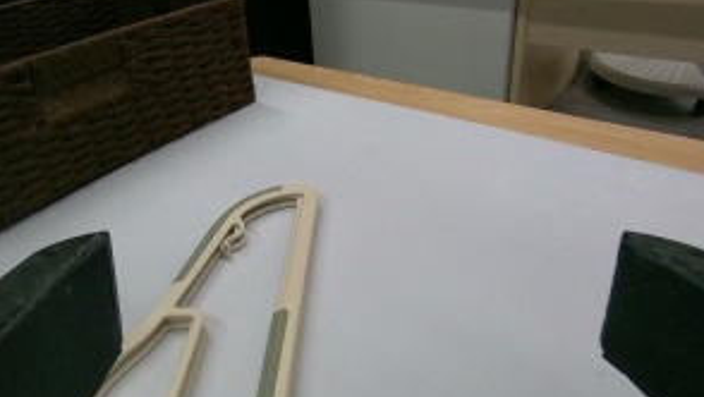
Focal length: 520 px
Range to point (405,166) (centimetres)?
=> 44.7 cm
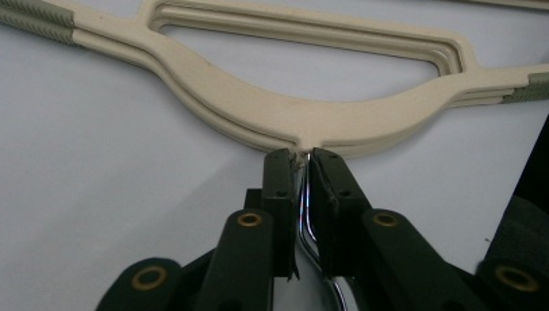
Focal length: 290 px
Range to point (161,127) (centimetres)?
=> 11.8 cm
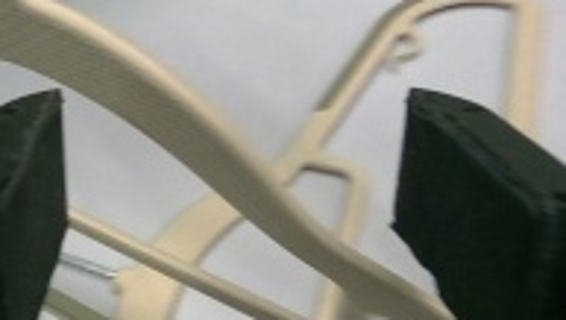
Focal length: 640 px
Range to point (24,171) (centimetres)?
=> 7.8 cm
